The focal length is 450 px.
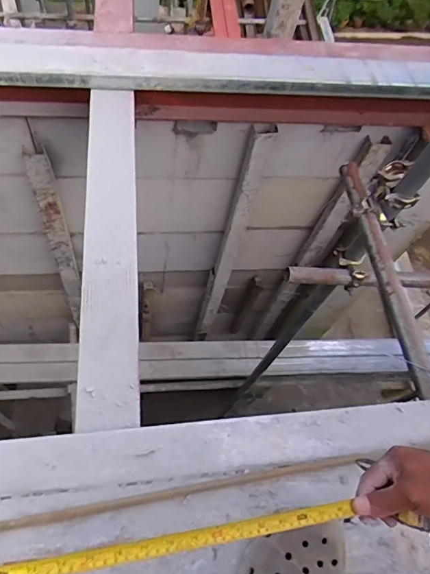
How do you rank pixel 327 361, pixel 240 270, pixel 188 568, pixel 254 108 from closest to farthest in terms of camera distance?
pixel 188 568 → pixel 254 108 → pixel 240 270 → pixel 327 361

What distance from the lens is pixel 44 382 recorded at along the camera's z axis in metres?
2.663

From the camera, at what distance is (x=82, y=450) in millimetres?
654

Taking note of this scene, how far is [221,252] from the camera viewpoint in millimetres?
2170

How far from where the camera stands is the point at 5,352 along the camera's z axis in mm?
2558

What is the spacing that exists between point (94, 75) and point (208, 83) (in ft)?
0.901

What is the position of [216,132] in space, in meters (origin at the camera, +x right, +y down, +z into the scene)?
(0.003, -0.506, 1.467)

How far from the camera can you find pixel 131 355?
785 mm

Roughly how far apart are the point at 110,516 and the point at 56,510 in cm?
7.7

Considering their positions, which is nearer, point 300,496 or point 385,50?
point 300,496

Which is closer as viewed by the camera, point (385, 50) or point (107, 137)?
point (107, 137)

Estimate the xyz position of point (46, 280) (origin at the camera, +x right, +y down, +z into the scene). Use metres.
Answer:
(-0.949, -0.038, 2.478)

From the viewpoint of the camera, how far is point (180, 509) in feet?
2.089

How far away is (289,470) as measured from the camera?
69.1 cm

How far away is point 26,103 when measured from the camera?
122.8cm

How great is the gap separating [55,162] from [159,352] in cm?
139.4

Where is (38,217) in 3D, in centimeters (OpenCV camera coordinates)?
(-71.6, -28.3, 177.8)

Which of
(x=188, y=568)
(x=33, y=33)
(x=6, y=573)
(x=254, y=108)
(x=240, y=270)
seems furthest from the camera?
(x=240, y=270)

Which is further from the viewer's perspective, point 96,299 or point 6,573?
point 96,299

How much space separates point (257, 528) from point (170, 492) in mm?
208

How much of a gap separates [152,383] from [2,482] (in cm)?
209.0

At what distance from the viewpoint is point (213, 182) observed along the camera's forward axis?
169.4 centimetres

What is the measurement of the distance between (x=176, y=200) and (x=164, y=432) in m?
1.214
